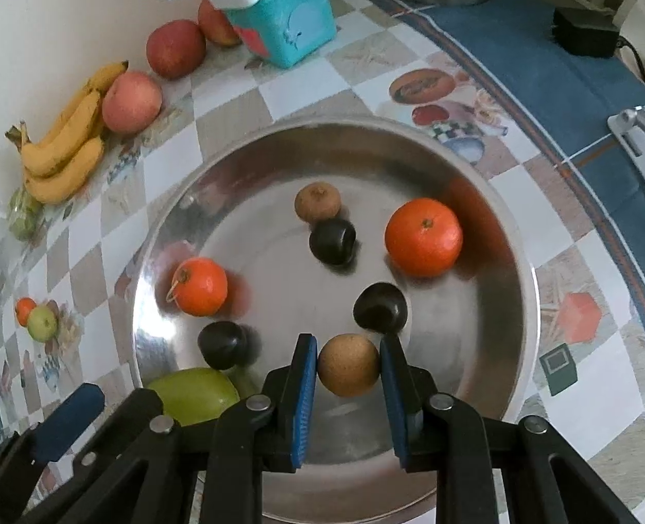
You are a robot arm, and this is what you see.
<question>Along the viewing direction, how far away is the spot at pixel [509, 366], in centimetres? Number only.</question>
<answer>12.0</answer>
<question>Could you tell me how far apart the spot at pixel [602, 320] and the spot at pixel [108, 347] really are, in centimetres? Number only.</question>
<answer>36.3</answer>
<question>Give me the depth of the spot at pixel [216, 323]. (in centimetres) Number only.</question>
<answer>17.8</answer>
<question>So how far away from us is the spot at pixel [602, 320] in this picture, in centimetres? Number only.</question>
<answer>12.8</answer>
<question>Camera-to-spot at pixel [108, 347] range, in centimetres? Number only.</question>
<answer>22.2</answer>
<question>Is the spot at pixel [554, 41] located more distant from the camera compared to the spot at pixel [212, 407]? Answer yes or no.</question>
<answer>Yes</answer>
<question>Depth of the spot at pixel [422, 409] from the viewer, in centimetres? Number only.</question>
<answer>7.6</answer>
